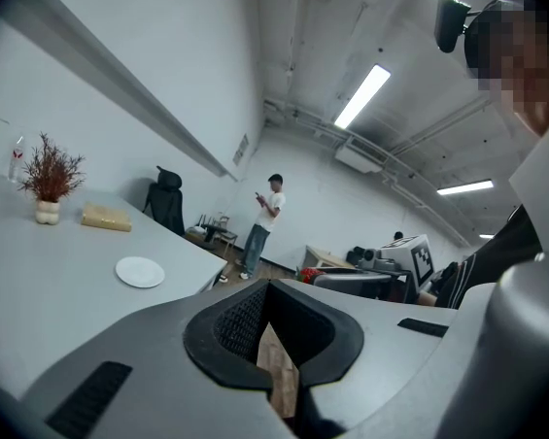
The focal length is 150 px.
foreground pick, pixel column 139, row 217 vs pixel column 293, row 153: pixel column 139, row 217
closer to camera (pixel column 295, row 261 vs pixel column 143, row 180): pixel column 143, row 180
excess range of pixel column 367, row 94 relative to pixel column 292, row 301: 1.13m
